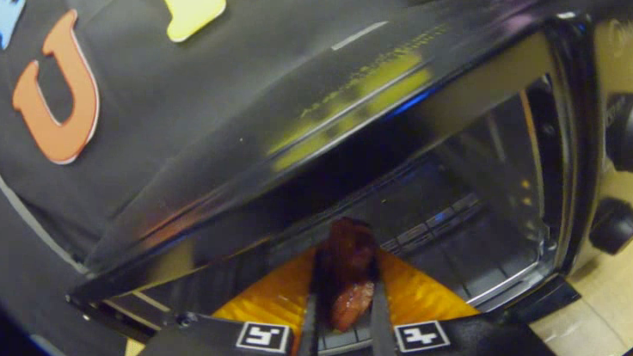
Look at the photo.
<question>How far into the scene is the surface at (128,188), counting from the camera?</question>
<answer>Approximately 48.2 centimetres.</answer>
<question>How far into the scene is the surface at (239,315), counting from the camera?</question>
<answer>Approximately 8.4 centimetres.</answer>
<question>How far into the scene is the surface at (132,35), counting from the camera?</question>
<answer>Approximately 33.7 centimetres.</answer>
